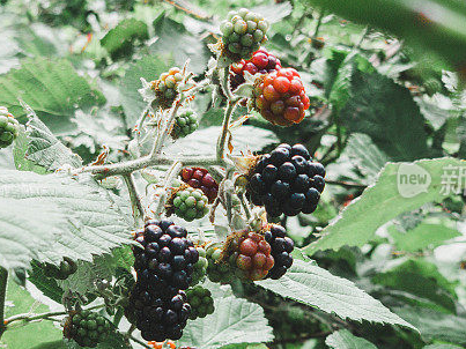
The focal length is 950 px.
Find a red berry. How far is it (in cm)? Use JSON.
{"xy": [281, 97], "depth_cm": 27.1}
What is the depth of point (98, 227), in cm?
24.4
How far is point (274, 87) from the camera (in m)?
0.271
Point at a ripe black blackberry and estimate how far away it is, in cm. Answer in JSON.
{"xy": [287, 180], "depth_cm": 26.3}
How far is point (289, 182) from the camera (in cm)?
26.3
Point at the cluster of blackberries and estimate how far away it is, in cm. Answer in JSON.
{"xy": [161, 280], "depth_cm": 25.0}
